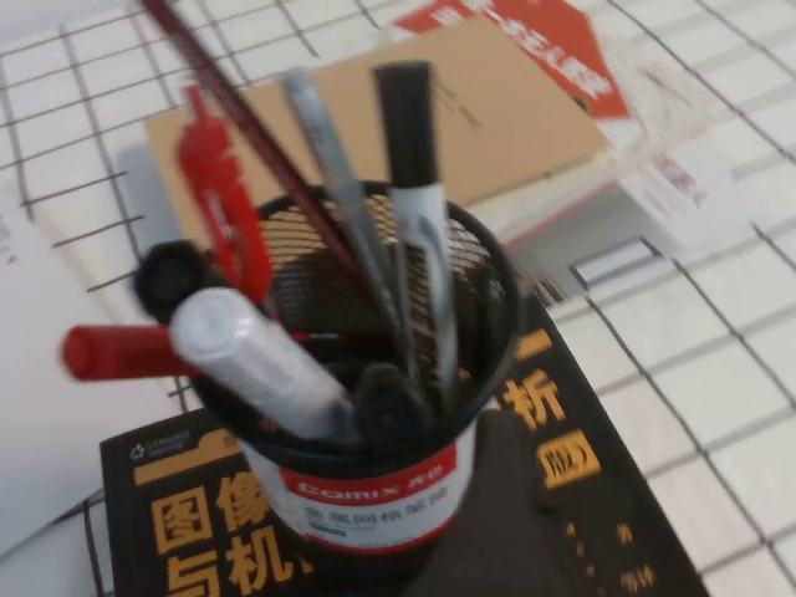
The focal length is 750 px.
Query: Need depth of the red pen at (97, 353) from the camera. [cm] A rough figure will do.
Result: 14 centimeters or so.
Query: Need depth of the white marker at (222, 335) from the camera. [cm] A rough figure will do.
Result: 12 centimeters or so.
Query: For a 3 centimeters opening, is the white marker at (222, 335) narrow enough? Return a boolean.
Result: True
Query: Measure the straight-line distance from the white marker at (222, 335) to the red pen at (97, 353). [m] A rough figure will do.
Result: Looks like 0.03 meters.
